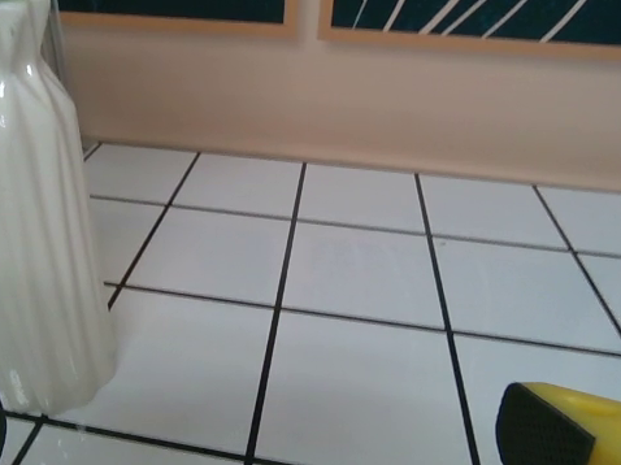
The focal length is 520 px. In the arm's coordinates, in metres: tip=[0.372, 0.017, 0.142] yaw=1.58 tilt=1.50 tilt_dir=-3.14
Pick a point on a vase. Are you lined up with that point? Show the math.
Vase: pixel (5, 203)
Where the gripper would land if it went straight down: below the image
Gap right in the image ≈ -0.086 m
Gap up in the image ≈ 0.096 m
Image right, in the arm's axes = (cos(yaw), sin(yaw)) = (cos(1.58), sin(1.58)) = (-0.009, 1.000)
Image up, in the arm's axes = (-sin(yaw), cos(yaw)) = (-1.000, -0.009)
Move = gap right × image right + gap up × image up = -0.086 × (-0.009, 1.000) + 0.096 × (-1.000, -0.009) = (-0.095, -0.087) m
New position = tip + move = (0.372, 0.017) + (-0.095, -0.087) = (0.277, -0.070) m
Distance to move = √((-0.095)² + (-0.087)²) = 0.129 m
Lined up (within 0.02 m)? 0.129 ≥ 0.02, so no
